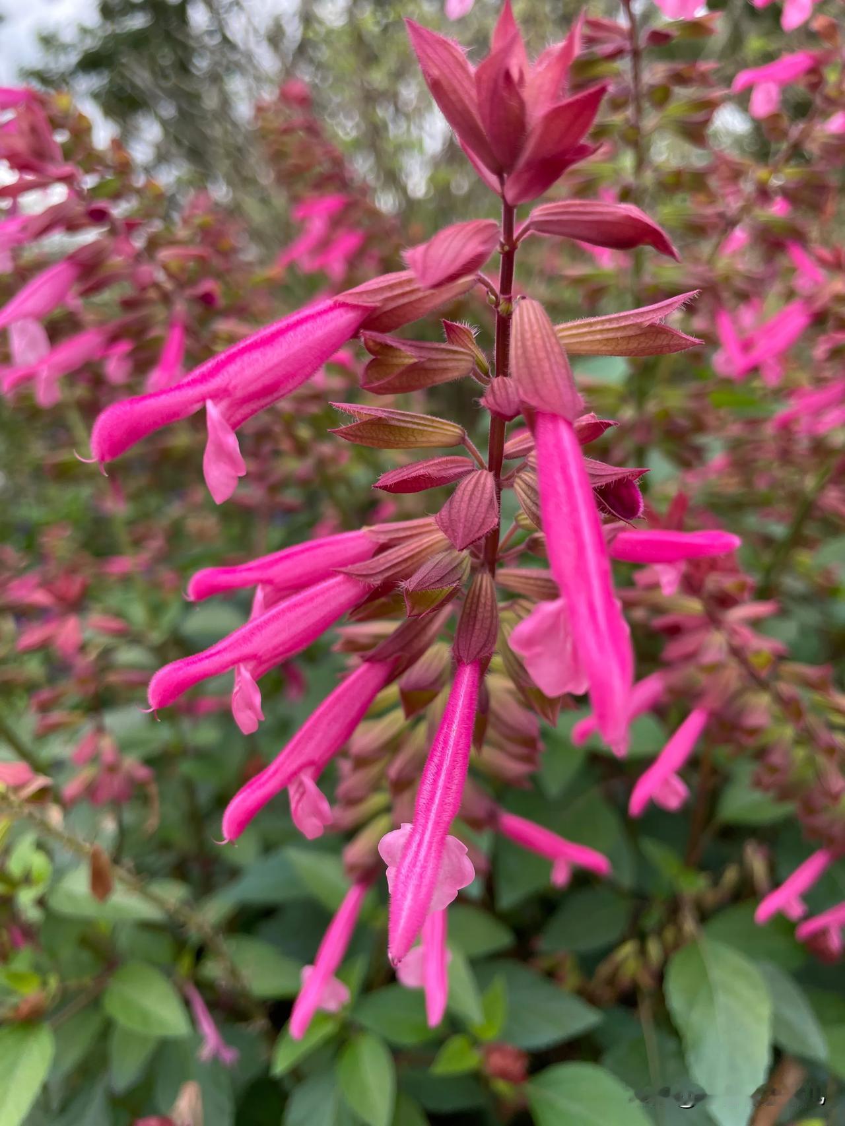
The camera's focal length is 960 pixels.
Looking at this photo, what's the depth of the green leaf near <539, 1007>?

approximately 16.1 cm

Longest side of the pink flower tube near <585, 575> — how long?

approximately 2.8 cm

